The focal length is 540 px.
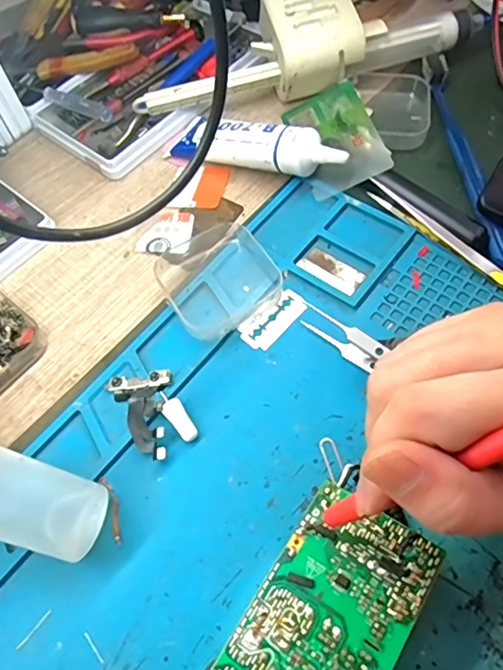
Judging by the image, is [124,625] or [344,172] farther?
[344,172]

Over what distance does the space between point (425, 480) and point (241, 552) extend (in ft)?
0.403

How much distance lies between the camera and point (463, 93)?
1.287 feet

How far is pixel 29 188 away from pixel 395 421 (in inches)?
13.08

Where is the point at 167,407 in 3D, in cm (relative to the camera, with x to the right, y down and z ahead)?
(-4.4, 3.8, 28.0)

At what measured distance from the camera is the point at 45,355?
316 millimetres

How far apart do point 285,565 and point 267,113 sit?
0.322 meters

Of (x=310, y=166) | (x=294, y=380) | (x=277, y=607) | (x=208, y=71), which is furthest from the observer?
(x=208, y=71)

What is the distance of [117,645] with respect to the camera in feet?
0.766

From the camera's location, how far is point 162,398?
285 mm

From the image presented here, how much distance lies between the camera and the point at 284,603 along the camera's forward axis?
215 mm

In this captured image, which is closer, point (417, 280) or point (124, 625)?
point (124, 625)

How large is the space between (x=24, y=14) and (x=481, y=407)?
46.3cm

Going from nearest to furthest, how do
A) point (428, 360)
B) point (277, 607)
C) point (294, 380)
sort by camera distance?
point (428, 360) < point (277, 607) < point (294, 380)

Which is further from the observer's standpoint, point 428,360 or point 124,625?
point 124,625

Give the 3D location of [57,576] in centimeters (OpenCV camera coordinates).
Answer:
(-9.0, 11.3, 24.9)

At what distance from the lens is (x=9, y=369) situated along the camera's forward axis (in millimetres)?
307

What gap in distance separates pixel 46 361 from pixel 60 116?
21.7 cm

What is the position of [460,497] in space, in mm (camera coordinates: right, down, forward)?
(61, 47, 156)

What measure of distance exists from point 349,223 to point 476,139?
0.120 metres

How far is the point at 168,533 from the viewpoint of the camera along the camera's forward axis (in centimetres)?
25.6

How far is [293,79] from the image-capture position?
37.7 cm

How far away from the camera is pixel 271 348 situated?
301 mm
